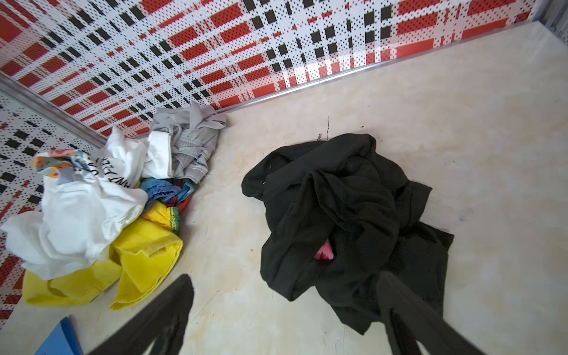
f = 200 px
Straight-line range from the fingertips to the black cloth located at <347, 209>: 152 mm.
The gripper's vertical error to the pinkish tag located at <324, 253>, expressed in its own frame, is 88 mm down.
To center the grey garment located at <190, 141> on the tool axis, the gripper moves 200 mm left and 46 mm down.
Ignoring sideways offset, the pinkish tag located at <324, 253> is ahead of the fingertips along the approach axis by 99 mm.
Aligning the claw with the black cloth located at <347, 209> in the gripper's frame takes 72 mm right and 50 mm down.
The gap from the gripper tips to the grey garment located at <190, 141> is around 402 mm.
